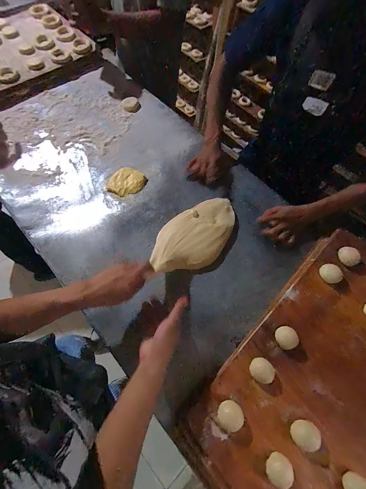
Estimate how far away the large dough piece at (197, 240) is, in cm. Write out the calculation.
Edges: (149, 262), (235, 218)
Actual size ≈ 24.8 cm
Apparent size = √((235 − 149)² + (262 − 218)²) = 97 px
Focal length ≈ 210 px
Depth = focal length × actual size / apparent size = 210 × 24.8 / 97 = 53.7 cm
